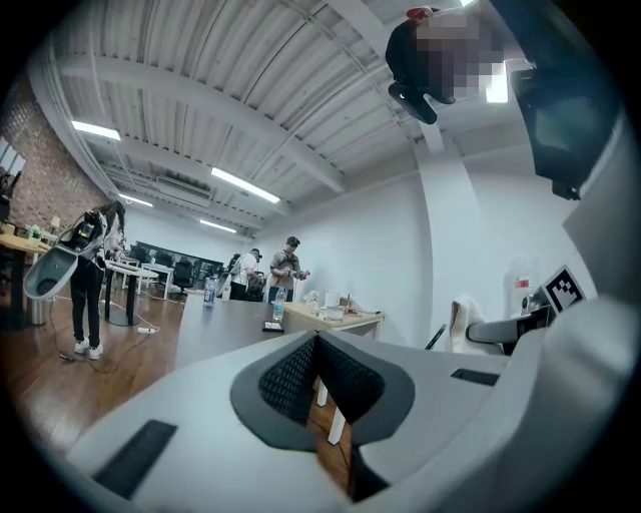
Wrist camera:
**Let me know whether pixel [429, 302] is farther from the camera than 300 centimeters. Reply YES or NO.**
NO

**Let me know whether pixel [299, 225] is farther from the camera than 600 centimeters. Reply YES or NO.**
NO

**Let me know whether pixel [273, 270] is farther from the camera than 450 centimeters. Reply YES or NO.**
NO

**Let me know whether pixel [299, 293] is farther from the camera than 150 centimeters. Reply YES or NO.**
YES

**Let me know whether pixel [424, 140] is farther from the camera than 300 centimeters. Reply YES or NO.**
NO

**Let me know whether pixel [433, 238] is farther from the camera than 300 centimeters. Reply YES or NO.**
NO

